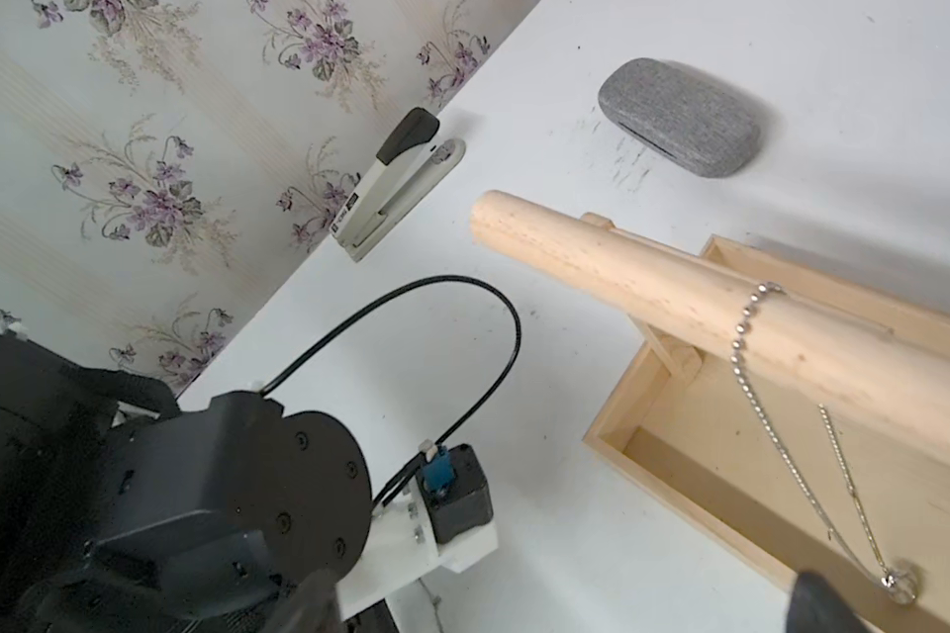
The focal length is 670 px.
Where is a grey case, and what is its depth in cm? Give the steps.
Position in the image: (665, 101)
Opposite edges: (658, 151), (705, 76)
Size in the image = √((705 - 658)² + (151 - 76)²) = 89 px
Real size ≈ 6.9 cm
Distance from the camera = focal length · real size / size in the image = 670 · 6.9 / 89 = 51.9 cm
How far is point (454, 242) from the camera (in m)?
0.607
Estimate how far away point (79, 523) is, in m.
0.222
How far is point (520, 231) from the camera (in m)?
0.202
